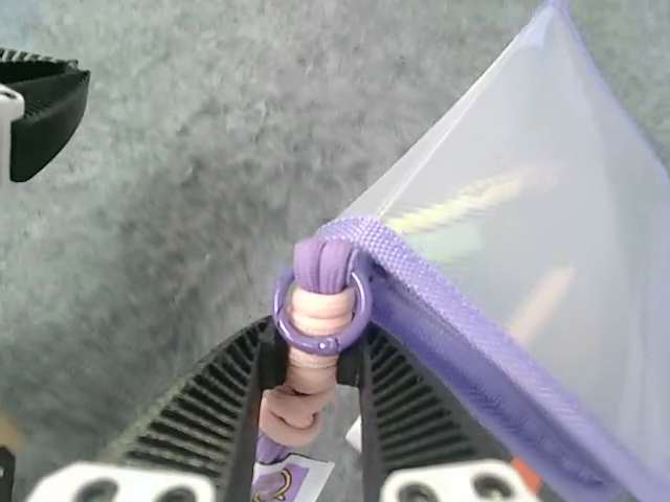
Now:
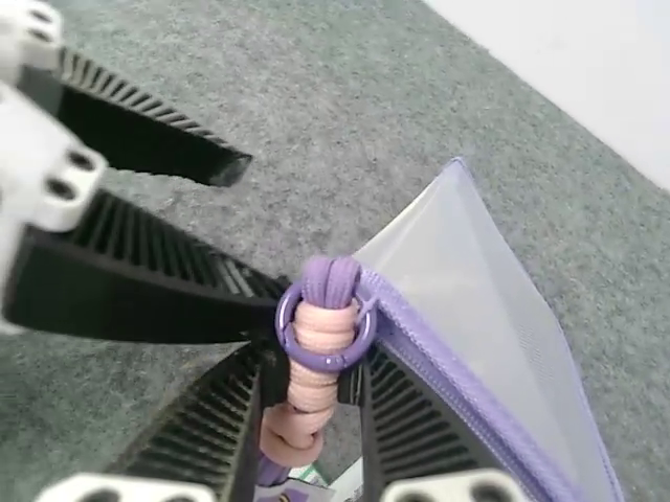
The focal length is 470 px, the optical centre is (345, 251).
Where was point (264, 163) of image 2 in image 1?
[278, 101]
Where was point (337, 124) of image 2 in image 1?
[350, 31]
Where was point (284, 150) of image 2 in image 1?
[296, 79]
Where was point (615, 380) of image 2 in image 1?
out of view
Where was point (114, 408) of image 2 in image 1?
hidden
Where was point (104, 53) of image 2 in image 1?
[85, 27]
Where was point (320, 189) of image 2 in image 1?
[346, 114]
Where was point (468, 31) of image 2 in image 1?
out of view
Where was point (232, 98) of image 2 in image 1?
[228, 36]
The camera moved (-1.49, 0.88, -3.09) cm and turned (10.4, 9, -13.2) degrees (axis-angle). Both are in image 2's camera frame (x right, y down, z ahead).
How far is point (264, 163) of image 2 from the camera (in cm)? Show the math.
In image 1: (278, 101)
Lens distortion: small
Without the rotation = (278, 101) rotated by (-10.4, -9, 13.2) degrees = (232, 168)
Shift in x = 232 - 264 = -32 px
Pixels from centre = 232 - 345 = -113 px
Depth = (focal length · move right - pixels from centre · move ahead) / shift = (470 · (-1.49) - (-113) · (-3.09)) / (-32) = (-700.3 - 349.17) / (-32) = -1049.47 / (-32) = 32.8 cm
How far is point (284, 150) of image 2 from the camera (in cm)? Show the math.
In image 1: (296, 79)
Lens distortion: small
Without the rotation = (296, 79) rotated by (-10.4, -9, 13.2) degrees = (255, 153)
Shift in x = 255 - 284 = -29 px
Pixels from centre = 255 - 345 = -90 px
Depth = (focal length · move right - pixels from centre · move ahead) / shift = (470 · (-1.49) - (-90) · (-3.09)) / (-29) = (-700.3 - 278.1) / (-29) = -978.4 / (-29) = 33.7 cm
